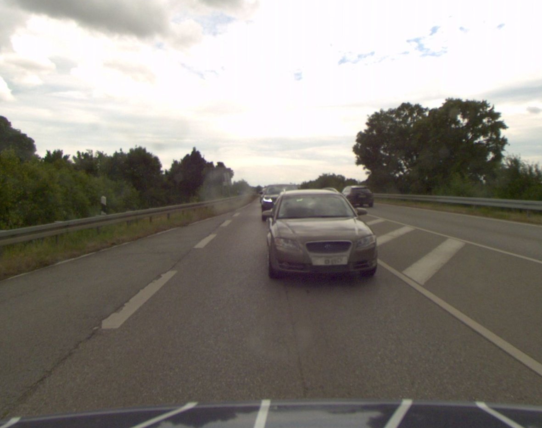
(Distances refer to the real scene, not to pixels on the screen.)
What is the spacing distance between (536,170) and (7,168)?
27.2 metres

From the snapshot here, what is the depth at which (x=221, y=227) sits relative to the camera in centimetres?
1705

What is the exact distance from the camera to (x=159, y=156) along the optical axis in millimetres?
61505

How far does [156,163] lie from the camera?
59.9 m

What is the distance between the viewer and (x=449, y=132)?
3286 centimetres

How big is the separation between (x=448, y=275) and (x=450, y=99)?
33016 millimetres

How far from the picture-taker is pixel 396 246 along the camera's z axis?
1099 centimetres

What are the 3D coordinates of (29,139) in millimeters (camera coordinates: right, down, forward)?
(-18106, -5607, 30817)

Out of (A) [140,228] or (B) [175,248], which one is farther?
(A) [140,228]

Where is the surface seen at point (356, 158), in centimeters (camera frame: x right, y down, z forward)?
(946, -619, 4589)

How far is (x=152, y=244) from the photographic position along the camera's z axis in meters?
12.4

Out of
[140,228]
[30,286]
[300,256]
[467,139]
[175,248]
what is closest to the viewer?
[300,256]

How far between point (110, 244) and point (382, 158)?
1402 inches

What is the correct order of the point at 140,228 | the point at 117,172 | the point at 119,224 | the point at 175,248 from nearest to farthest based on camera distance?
1. the point at 175,248
2. the point at 119,224
3. the point at 140,228
4. the point at 117,172

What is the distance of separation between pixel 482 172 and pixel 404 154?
8502 millimetres

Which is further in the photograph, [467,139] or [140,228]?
[467,139]

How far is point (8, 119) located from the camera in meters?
30.4

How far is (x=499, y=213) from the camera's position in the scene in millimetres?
19174

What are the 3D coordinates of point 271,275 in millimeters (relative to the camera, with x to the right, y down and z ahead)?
(10, 968, 6751)

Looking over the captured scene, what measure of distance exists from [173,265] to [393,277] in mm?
4548

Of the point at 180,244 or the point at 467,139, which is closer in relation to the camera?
the point at 180,244

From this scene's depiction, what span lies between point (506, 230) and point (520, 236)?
6.01 ft

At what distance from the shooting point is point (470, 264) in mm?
8366
